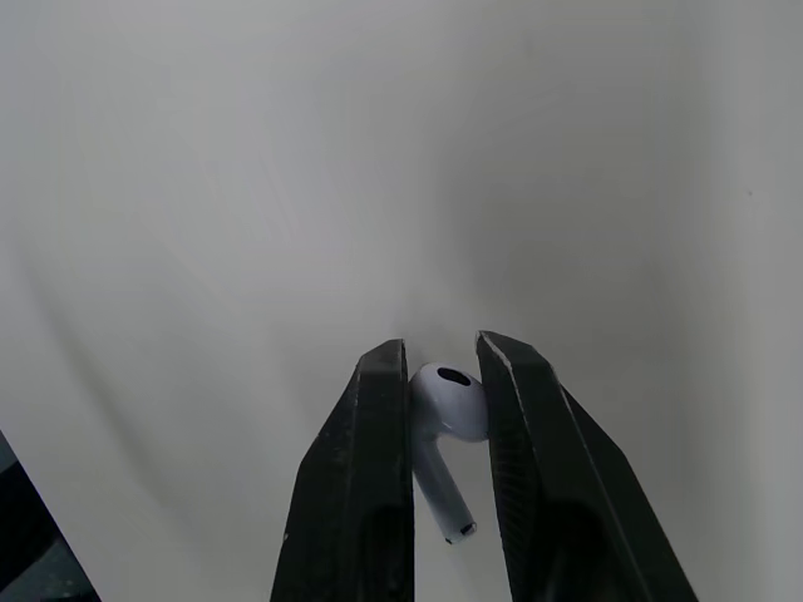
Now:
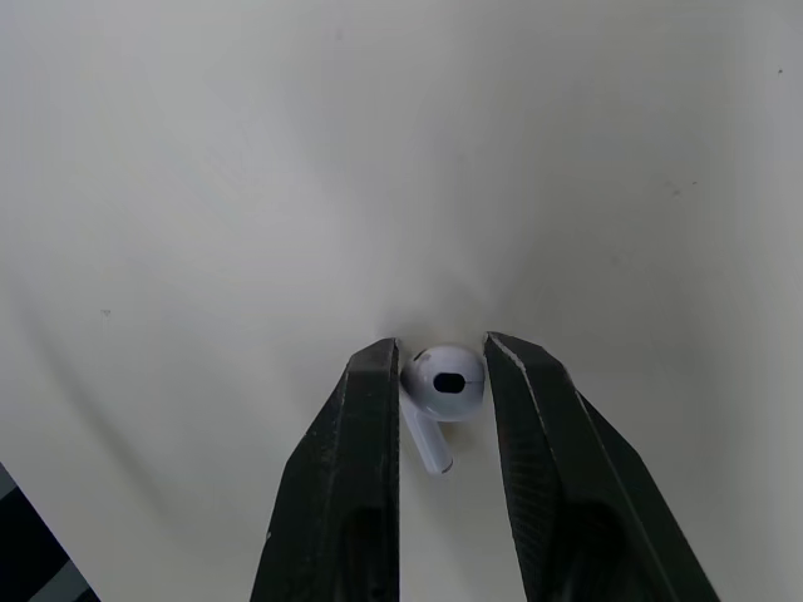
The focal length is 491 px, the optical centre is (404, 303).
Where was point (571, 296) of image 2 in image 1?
[565, 359]
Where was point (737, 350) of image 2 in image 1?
[709, 415]
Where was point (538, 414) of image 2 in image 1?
on the gripper
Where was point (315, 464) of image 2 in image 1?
on the gripper
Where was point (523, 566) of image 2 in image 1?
on the gripper
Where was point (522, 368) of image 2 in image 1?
on the gripper
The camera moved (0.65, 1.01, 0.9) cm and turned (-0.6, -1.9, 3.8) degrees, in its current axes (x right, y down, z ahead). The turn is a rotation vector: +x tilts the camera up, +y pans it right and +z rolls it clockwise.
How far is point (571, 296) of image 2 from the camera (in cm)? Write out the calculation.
Match in image 1: (565, 359)
Lens distortion: small
Corrected for the turn = (565, 359) rotated by (0.6, 1.9, -3.8) degrees = (586, 343)
Disparity in y = 343 - 296 = 47 px
Pixels from centre = 343 - 303 = 40 px
Depth = (focal length * move down - pixels from centre * move ahead) / disparity = (491 * 1.01 - 40 * 0.9) / 47 = (495.91 - 36) / 47 = 459.91 / 47 = 9.8 cm
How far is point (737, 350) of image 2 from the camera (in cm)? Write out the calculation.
Match in image 1: (709, 415)
Lens distortion: small
Corrected for the turn = (709, 415) rotated by (0.6, 1.9, -3.8) degrees = (738, 391)
Disparity in y = 391 - 350 = 41 px
Pixels from centre = 391 - 303 = 88 px
Depth = (focal length * move down - pixels from centre * move ahead) / disparity = (491 * 1.01 - 88 * 0.9) / 41 = (495.91 - 79.2) / 41 = 416.71 / 41 = 10.2 cm
